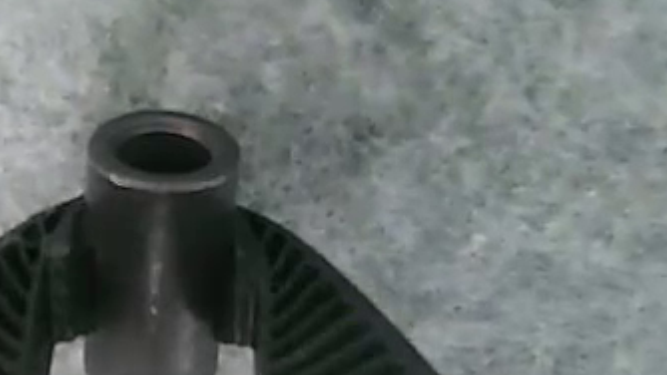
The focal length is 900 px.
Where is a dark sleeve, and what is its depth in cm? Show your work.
Position in the image: (160, 208)
Edge pixels: (69, 261), (236, 259)
Span in the image = √((236 − 69)² + (261 − 259)²) = 167 px
Physical span ≈ 2.1 cm
Distance from the camera = focal length × physical span ÷ span in the image = 900 × 2.1 ÷ 167 = 11.3 cm
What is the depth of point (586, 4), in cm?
12.6
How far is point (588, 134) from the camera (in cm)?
13.2
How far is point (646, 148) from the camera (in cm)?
13.2
